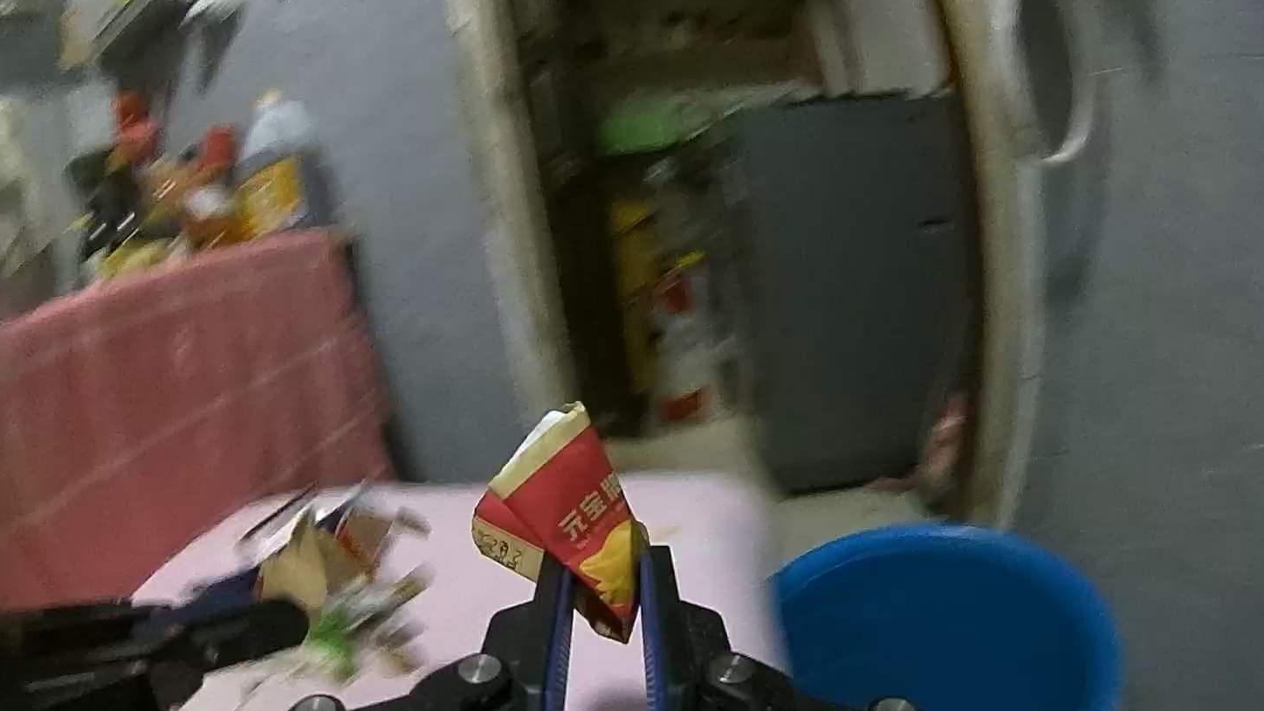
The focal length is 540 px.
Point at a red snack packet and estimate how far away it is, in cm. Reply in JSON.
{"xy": [572, 510], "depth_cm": 11.2}
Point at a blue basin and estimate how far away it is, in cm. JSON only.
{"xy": [944, 636], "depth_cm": 37.1}
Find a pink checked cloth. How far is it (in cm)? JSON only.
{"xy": [157, 410], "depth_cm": 36.0}
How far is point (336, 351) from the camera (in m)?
0.631
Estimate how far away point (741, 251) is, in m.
1.063
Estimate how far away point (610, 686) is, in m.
0.196
